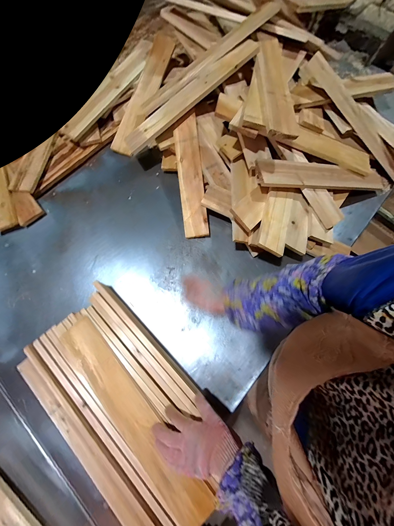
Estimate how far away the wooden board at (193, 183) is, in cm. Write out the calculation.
Endpoints: (183, 120), (197, 237)
Actual size ≈ 38.3 cm
Apparent size = √((197 - 183)² + (237 - 120)²) = 118 px
Focal length ≈ 200 px
Depth = focal length × actual size / apparent size = 200 × 38.3 / 118 = 64.9 cm
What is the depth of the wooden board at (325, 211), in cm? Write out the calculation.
Endpoints: (305, 188), (330, 229)
Actual size ≈ 14.5 cm
Apparent size = √((330 - 305)² + (229 - 188)²) = 48 px
Depth = focal length × actual size / apparent size = 200 × 14.5 / 48 = 60.4 cm
